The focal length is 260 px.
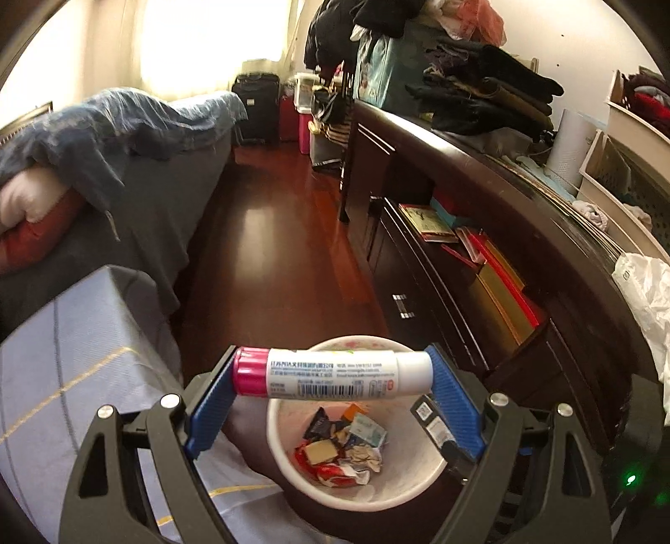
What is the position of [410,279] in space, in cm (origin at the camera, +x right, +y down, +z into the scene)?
(19.6, 0.4, 65.9)

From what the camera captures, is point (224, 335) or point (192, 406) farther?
point (224, 335)

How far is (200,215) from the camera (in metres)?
0.947

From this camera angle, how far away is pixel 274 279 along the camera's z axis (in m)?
0.990

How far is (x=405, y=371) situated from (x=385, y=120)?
0.810 metres

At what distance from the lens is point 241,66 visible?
179.7 cm

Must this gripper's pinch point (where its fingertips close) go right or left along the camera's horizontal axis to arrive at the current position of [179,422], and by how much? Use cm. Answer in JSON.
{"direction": "left", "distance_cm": 5.1}

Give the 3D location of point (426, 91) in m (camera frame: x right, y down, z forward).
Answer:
(0.204, -0.423, 0.445)

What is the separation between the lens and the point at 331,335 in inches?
32.96

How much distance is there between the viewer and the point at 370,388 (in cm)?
9.8

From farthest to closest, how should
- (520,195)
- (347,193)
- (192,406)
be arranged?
1. (347,193)
2. (520,195)
3. (192,406)

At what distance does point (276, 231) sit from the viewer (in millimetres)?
1213

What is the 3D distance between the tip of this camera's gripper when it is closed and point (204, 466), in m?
0.153

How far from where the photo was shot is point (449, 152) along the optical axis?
0.437 m

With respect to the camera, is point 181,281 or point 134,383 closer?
point 134,383

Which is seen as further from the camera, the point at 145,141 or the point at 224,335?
the point at 224,335

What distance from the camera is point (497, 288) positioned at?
50.9 centimetres

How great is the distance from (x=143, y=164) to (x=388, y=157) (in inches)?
26.91

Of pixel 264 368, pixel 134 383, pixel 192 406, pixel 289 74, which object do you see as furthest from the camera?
pixel 289 74

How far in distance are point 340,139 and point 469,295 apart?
130.3cm

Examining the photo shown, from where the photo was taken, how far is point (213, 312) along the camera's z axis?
830 mm

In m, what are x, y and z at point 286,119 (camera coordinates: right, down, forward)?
(-0.484, -1.541, 2.124)

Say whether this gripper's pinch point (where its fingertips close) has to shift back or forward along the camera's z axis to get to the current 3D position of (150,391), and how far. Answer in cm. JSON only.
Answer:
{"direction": "forward", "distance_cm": 3.5}

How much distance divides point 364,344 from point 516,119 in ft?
1.743

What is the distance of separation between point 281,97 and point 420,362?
2646 mm

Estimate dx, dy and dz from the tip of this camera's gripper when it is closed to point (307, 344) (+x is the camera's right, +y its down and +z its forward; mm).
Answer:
(-92, 176, 669)

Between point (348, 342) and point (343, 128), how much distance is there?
4.714 feet
